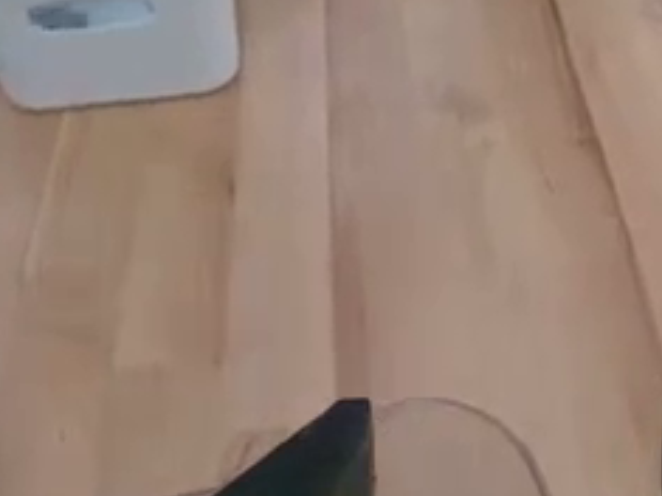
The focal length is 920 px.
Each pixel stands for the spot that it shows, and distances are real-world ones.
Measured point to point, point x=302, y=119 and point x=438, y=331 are 0.155 metres apart.
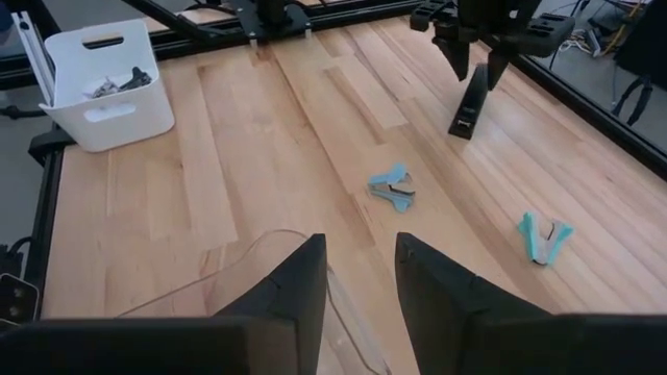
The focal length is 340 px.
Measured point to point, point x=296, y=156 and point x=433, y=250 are 0.378 metres apart.
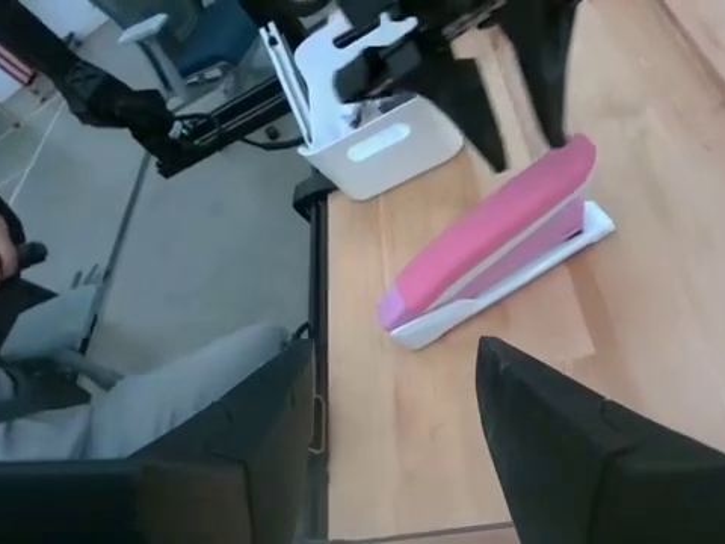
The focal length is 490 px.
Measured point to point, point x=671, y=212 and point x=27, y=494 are 0.374 metres apart.
